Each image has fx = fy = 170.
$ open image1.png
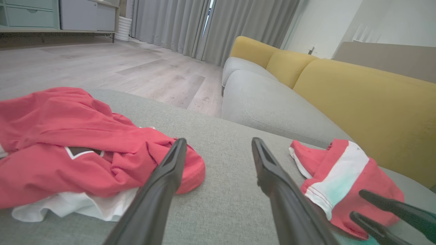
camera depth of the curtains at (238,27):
313.4 centimeters
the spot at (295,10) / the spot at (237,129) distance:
365.7 centimeters
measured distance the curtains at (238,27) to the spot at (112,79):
269.1 centimeters
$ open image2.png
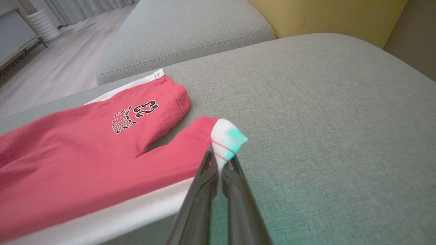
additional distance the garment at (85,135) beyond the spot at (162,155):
5.5 centimeters
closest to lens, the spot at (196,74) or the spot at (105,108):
the spot at (105,108)
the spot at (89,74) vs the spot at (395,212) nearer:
the spot at (395,212)
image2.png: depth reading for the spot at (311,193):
13.8 centimeters
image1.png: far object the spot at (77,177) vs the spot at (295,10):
the spot at (295,10)
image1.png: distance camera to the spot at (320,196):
21.5 centimeters
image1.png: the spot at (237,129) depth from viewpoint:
38.9 centimeters
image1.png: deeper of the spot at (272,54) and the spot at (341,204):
the spot at (272,54)
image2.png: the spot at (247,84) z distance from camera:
23.7 centimeters
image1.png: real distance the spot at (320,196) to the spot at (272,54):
268.5 centimeters
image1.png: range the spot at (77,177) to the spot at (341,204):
29.8 centimeters
